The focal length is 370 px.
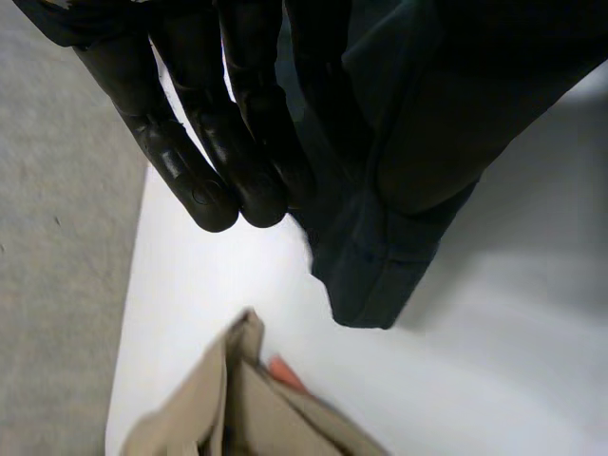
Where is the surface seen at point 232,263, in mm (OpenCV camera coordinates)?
(-62, 28, 317)

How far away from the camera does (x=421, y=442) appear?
0.552ft

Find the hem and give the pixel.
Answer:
(370, 275)

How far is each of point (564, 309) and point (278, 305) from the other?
0.170 meters

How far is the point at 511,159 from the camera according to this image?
15.6 centimetres

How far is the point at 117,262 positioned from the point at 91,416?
0.776 feet

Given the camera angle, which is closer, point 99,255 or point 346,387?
point 346,387

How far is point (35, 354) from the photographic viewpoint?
49.7 centimetres

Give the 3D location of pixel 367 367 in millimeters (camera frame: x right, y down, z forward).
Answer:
(33, 72, 197)

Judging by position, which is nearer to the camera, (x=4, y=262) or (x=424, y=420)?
(x=424, y=420)

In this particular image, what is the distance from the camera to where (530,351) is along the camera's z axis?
0.462 feet

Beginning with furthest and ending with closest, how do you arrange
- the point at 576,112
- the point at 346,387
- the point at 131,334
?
the point at 131,334 → the point at 346,387 → the point at 576,112

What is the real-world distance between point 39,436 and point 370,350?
561 mm

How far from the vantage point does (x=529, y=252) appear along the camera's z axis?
0.479ft

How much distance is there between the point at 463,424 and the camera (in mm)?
156

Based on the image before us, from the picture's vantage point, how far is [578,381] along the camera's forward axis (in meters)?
0.129

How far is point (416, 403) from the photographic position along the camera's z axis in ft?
0.566

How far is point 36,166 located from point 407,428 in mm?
517
